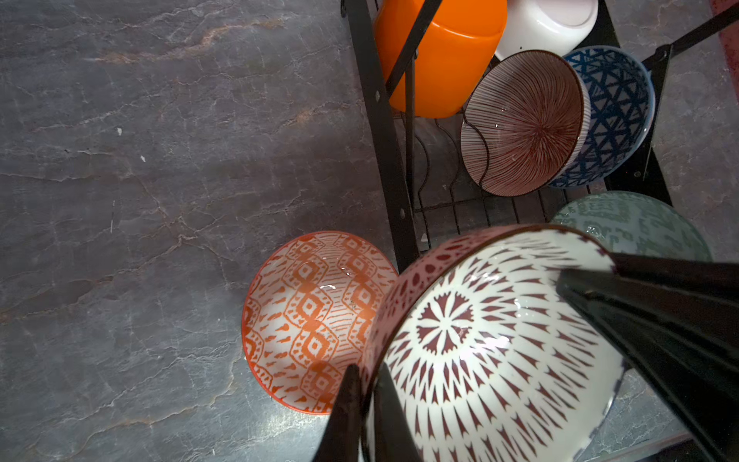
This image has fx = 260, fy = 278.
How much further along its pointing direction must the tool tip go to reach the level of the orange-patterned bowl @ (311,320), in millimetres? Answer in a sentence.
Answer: Looking down the gripper's axis, the fingertips are behind the orange-patterned bowl @ (311,320) by 105 mm.
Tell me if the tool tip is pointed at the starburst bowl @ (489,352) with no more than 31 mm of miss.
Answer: No
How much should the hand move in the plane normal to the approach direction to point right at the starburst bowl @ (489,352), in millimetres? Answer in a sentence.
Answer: The alignment correction needed for the starburst bowl @ (489,352) in the gripper's frame is 66 mm to the right and 31 mm down.
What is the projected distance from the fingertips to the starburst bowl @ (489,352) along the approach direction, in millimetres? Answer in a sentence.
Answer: The along-axis distance from the fingertips to the starburst bowl @ (489,352) works out to 35 mm.
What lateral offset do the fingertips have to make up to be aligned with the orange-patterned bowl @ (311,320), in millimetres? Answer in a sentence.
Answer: Centering the tool tip on the orange-patterned bowl @ (311,320) calls for a sideways translation of 48 mm to the left.
